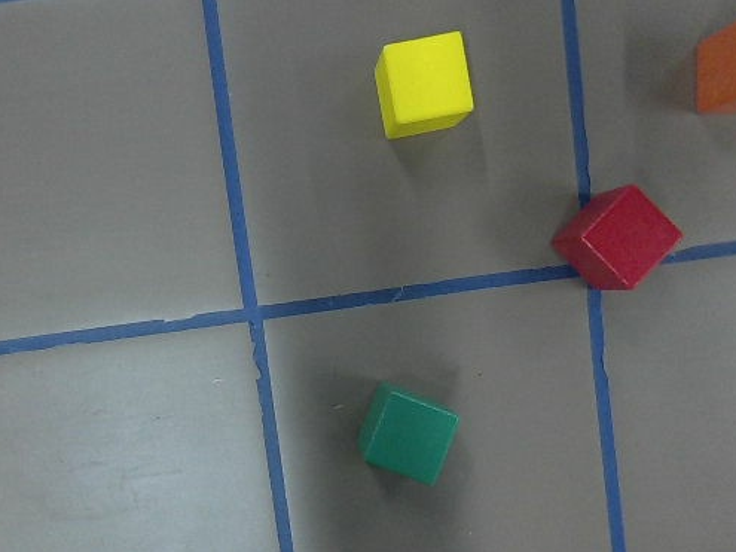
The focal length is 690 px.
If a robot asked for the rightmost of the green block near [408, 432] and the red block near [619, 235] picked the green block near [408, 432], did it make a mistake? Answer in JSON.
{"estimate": "yes"}
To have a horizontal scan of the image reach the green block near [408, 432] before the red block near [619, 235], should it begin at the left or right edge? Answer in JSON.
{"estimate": "left"}
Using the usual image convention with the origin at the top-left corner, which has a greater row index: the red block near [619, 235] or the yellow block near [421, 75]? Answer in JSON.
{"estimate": "the red block"}
